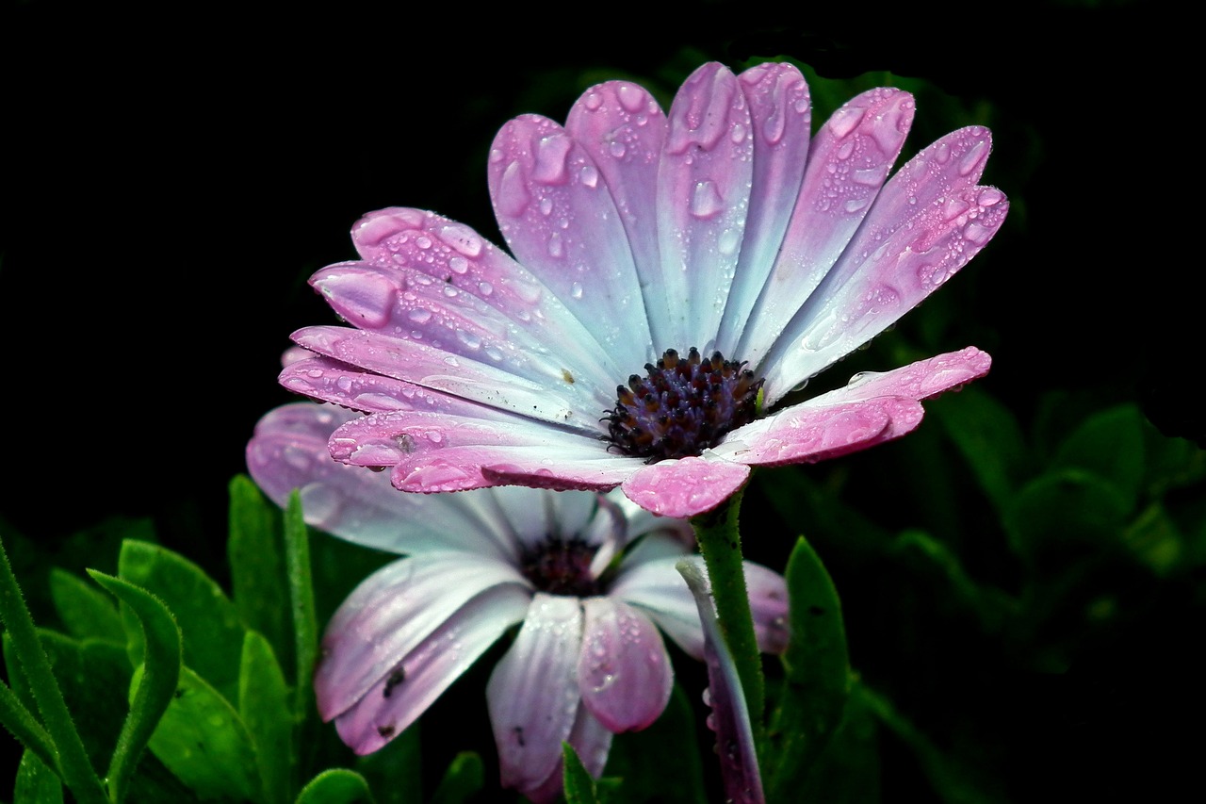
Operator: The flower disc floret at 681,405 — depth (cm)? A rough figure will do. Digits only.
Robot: 17
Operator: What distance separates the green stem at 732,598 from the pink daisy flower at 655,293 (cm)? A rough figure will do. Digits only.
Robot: 4
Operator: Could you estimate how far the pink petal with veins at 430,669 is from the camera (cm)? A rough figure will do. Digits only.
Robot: 17
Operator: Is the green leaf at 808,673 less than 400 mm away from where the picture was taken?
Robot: Yes.
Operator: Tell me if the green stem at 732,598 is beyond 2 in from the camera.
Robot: Yes.
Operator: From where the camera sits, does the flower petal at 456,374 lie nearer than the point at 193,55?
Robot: Yes.
